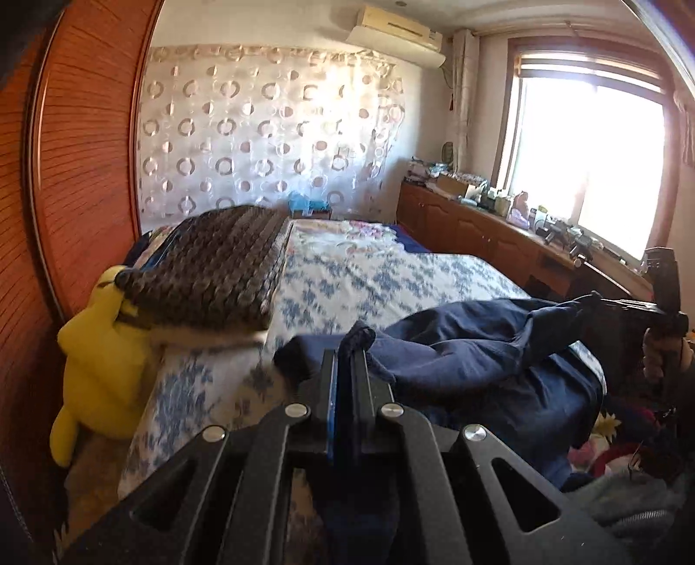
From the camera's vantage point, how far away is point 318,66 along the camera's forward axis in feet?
5.094

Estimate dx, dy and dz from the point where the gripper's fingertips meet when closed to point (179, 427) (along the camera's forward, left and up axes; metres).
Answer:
(0.053, 0.150, -0.090)

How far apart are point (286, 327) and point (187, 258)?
15.9 cm

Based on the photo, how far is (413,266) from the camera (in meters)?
0.551

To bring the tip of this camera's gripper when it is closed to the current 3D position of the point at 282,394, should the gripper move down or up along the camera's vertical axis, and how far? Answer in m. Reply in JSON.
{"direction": "down", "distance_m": 0.069}

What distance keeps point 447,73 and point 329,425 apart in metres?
2.877

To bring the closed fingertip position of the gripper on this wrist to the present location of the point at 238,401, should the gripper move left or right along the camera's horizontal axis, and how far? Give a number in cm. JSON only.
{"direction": "left", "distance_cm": 10.3}

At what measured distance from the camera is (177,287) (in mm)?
228

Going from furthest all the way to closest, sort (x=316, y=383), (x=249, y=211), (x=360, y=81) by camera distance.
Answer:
(x=360, y=81), (x=249, y=211), (x=316, y=383)

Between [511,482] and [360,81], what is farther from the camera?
[360,81]

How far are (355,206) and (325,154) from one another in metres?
0.541

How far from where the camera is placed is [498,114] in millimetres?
1576

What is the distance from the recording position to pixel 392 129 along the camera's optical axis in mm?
2023

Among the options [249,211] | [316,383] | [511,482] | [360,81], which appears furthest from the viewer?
[360,81]

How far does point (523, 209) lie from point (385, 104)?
141.4 cm

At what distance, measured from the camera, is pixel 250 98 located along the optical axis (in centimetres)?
153.6

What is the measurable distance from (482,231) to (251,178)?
1.738 meters

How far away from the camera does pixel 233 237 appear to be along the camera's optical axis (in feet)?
1.121

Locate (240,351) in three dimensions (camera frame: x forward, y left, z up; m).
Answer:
(0.282, 0.119, -0.071)

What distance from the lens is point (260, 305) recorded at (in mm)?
248

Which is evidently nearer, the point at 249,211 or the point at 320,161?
the point at 249,211

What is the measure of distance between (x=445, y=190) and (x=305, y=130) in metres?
1.199

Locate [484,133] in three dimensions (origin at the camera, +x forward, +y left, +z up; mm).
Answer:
(1763, -1181, 1321)

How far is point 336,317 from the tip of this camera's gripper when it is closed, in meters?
0.238

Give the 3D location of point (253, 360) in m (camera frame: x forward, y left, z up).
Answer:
(0.276, 0.102, -0.079)

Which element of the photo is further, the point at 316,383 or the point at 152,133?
the point at 152,133

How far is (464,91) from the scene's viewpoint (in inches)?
65.11
